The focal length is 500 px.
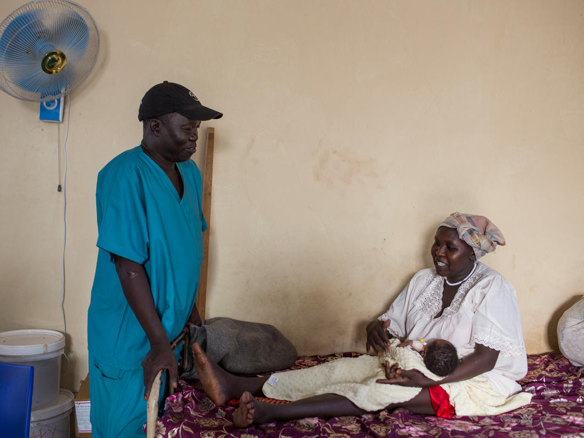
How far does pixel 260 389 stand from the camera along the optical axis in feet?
8.42

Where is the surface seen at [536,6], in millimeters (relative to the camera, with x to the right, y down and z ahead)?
(1707, -1480, 3427)

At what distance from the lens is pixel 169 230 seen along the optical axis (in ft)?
7.27

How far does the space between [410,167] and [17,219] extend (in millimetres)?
2544

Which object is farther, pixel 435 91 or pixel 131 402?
pixel 435 91

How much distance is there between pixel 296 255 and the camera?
10.8ft

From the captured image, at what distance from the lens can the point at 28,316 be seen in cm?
318

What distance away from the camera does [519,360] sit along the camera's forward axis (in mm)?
2551

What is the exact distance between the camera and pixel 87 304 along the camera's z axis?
10.5ft

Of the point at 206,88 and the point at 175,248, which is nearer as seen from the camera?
the point at 175,248

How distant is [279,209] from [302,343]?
0.92 metres

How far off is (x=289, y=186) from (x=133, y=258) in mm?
1417

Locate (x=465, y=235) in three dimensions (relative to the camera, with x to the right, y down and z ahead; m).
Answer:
(0.96, 0.09, 2.71)

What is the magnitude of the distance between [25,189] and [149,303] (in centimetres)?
160

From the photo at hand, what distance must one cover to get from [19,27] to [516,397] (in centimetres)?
331

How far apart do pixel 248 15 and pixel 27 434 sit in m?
2.63

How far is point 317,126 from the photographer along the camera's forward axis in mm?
3272

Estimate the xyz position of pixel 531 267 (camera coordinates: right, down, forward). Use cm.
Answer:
(170, 34, 349)

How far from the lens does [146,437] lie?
2.17 metres

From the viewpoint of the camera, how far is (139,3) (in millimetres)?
3107
